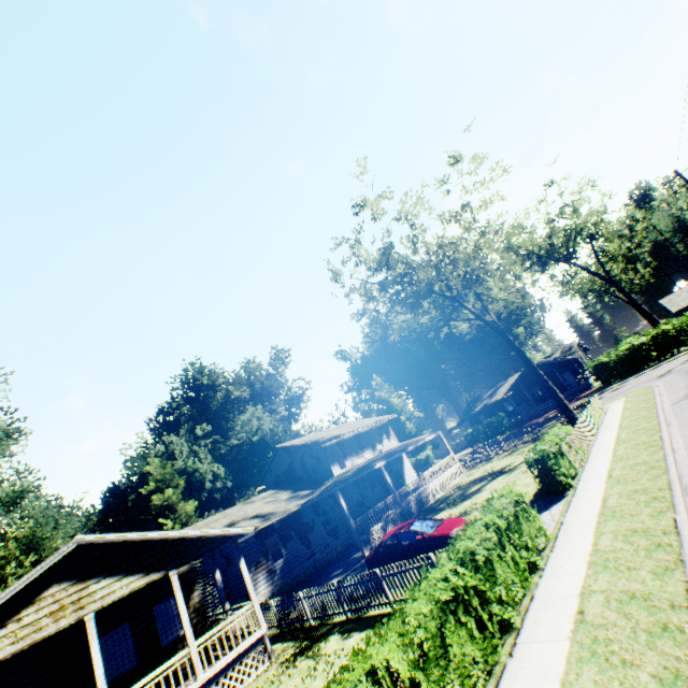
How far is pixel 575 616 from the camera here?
672 cm

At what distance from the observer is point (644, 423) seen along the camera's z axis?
55.7ft

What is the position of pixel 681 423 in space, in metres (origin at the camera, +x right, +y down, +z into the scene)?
(14.31, 3.36, 14.61)

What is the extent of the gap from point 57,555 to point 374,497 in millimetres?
23951

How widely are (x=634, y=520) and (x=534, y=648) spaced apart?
4769 mm

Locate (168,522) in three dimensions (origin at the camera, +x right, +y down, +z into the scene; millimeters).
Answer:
(-17755, 18081, 34750)

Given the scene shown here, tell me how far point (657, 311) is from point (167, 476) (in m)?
97.2

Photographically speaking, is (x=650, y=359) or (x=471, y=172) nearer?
(x=471, y=172)

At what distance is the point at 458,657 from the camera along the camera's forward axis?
6199mm

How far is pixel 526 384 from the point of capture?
5528 centimetres

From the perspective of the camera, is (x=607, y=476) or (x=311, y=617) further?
(x=311, y=617)

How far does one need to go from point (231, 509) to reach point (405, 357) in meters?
54.1

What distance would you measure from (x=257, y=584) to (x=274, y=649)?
754 cm

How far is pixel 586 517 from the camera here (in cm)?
1052

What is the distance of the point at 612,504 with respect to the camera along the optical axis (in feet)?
34.2

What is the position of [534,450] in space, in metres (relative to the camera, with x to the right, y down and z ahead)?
(7.84, 4.39, 14.13)

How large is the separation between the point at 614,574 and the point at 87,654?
1839 centimetres

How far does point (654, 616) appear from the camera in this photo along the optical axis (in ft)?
18.9

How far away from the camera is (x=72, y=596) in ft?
34.9

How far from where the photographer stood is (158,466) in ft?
118

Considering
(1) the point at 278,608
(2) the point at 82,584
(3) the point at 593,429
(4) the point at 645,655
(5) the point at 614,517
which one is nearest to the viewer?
(4) the point at 645,655

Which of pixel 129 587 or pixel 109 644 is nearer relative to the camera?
pixel 129 587

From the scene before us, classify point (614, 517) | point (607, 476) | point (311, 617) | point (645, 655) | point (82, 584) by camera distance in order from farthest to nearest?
point (311, 617)
point (607, 476)
point (82, 584)
point (614, 517)
point (645, 655)
